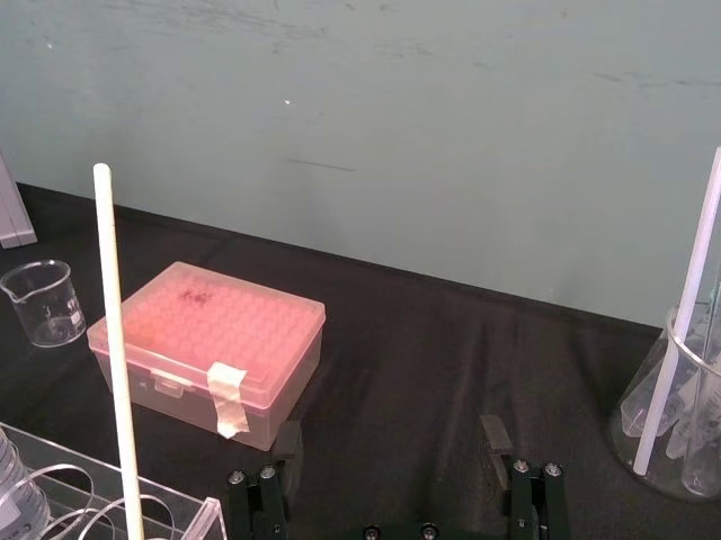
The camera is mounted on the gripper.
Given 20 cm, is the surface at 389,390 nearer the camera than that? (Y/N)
N
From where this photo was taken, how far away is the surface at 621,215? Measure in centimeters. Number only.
61.6
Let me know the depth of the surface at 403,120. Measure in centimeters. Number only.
62.3
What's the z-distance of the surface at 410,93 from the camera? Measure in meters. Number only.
0.601
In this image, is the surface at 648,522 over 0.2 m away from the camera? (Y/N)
Y
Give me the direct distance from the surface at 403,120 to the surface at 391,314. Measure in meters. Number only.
0.356
